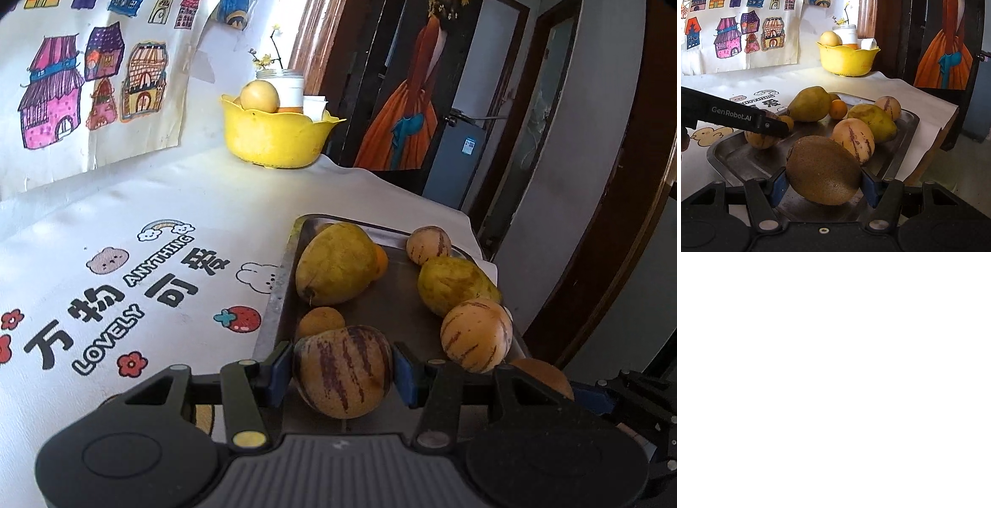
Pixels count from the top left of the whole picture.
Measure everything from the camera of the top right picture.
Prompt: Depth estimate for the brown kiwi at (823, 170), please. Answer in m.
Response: 0.119 m

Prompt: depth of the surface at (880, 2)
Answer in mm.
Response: 573 mm

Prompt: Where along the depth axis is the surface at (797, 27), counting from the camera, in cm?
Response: 54.2 cm

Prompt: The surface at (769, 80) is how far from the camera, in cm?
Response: 49.8 cm

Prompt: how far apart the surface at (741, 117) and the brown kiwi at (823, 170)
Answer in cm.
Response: 7.4 cm

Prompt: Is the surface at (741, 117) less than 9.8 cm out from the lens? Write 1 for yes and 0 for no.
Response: 0

